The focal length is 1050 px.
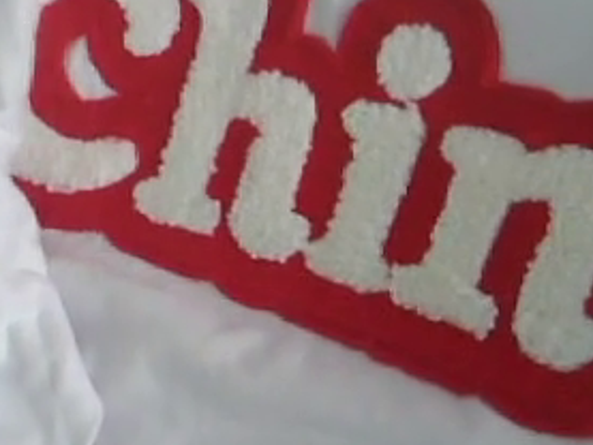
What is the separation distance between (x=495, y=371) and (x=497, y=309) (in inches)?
0.51

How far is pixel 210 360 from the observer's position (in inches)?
9.83

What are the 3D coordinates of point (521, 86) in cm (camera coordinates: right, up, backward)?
(4.7, 2.9, -22.9)

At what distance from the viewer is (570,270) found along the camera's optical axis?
8.52 inches

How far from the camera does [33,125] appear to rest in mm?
273

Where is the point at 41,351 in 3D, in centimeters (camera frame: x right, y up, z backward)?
(-6.5, -3.3, -26.3)

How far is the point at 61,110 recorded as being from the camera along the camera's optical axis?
0.27 meters

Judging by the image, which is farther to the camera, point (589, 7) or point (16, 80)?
point (16, 80)

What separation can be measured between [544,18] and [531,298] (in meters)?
0.06

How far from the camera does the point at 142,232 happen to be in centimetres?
26.0

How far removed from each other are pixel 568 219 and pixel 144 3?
4.69 inches

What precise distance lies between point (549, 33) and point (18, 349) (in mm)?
148

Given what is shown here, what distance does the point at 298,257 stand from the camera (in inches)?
9.63

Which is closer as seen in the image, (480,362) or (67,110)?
(480,362)

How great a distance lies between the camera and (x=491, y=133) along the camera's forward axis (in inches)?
9.07

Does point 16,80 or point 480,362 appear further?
point 16,80

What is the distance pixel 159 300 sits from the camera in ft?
0.84

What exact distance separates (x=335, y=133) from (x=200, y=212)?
3.8cm

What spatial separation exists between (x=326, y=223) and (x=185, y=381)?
0.05 m

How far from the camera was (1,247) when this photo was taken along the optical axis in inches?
10.64

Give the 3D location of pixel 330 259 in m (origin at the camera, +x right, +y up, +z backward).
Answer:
(0.008, -0.009, -0.241)
